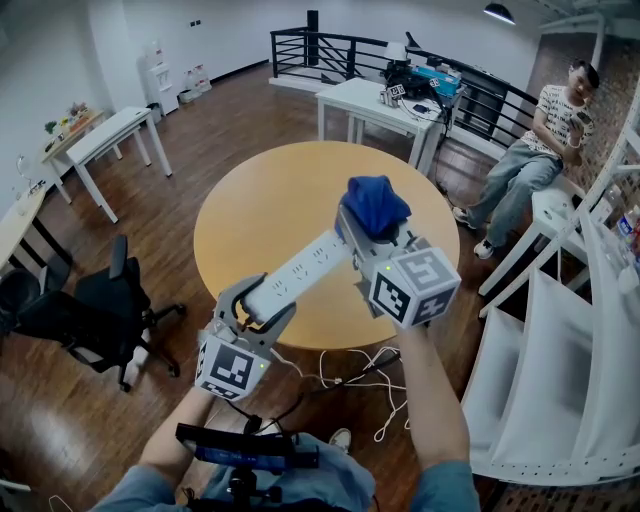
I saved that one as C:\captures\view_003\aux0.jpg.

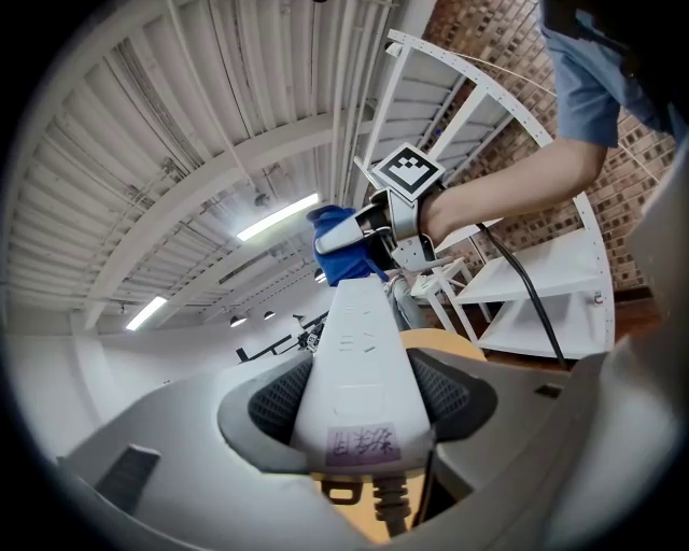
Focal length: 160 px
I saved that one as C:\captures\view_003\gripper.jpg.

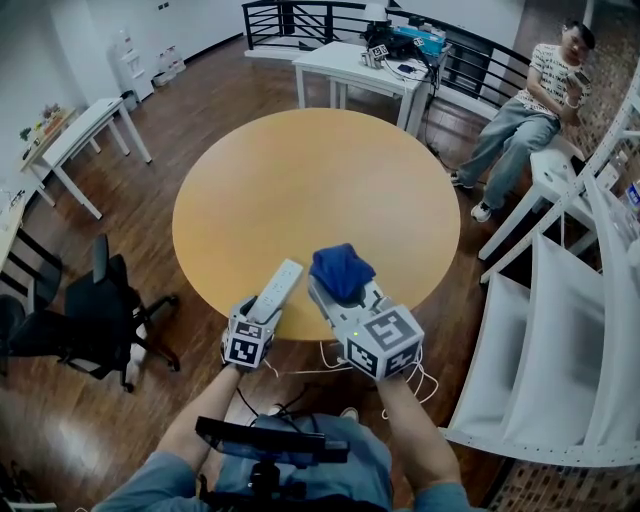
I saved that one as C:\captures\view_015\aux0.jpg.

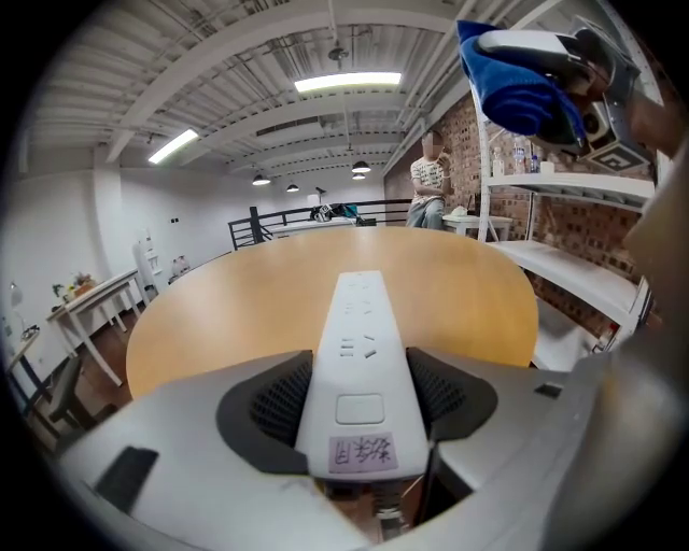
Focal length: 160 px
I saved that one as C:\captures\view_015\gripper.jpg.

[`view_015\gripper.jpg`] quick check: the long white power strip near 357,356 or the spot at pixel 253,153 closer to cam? The closer one is the long white power strip near 357,356.
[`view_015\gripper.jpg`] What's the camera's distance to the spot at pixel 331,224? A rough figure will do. Roughly 130 centimetres from the viewpoint.
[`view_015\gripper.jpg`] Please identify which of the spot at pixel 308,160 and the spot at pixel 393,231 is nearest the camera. Looks like the spot at pixel 393,231.
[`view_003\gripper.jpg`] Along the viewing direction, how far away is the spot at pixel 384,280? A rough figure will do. Around 20 centimetres.
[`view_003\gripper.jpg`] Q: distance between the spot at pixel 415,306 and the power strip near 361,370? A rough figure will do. Somewhere around 147 centimetres.
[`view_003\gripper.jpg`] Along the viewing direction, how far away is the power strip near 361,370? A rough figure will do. Roughly 8 centimetres.
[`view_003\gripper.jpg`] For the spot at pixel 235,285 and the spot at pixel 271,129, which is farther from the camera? That would be the spot at pixel 235,285.
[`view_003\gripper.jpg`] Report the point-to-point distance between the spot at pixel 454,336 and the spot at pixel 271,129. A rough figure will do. It comes to 218 centimetres.
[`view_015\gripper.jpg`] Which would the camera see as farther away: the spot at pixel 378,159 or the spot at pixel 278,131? It would be the spot at pixel 378,159.
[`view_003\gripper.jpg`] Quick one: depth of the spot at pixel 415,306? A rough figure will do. Close to 141 centimetres.
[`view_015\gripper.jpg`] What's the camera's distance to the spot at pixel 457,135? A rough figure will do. Somewhere near 154 centimetres.
